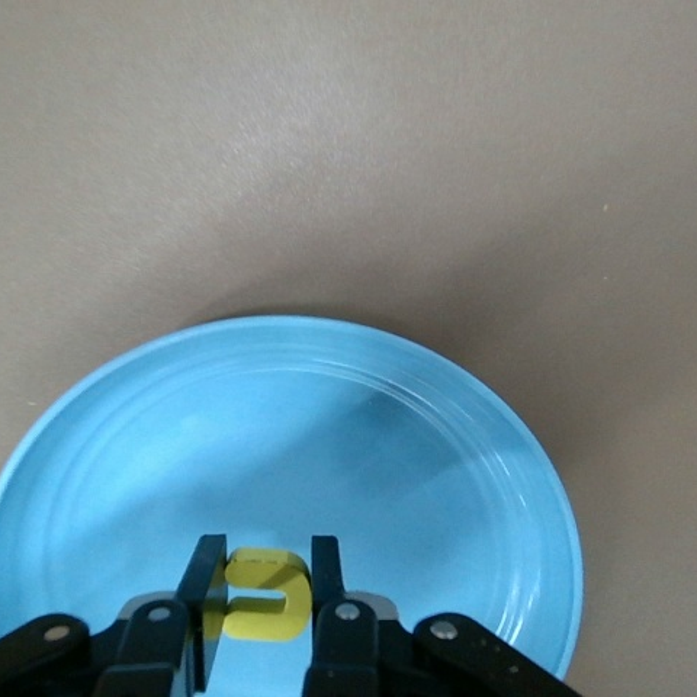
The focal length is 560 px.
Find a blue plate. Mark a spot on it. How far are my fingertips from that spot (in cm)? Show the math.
Where the fingertips would meet: at (266, 567), depth ≈ 16.4 cm
Blue plate: at (270, 431), depth ≈ 18.7 cm
Forward = object depth − fingertip depth = 18.7 − 16.4 = 2.3 cm
Right of the fingertips ≈ 0.0 cm
Down from the fingertips ≈ -3.7 cm
Total distance = √(forward² + right² + down²) = √(2.3² + 0.0² + (-3.7)²) = 4.4 cm
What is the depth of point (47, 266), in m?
0.183
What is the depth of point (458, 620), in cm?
11.0
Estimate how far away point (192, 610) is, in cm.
12.5
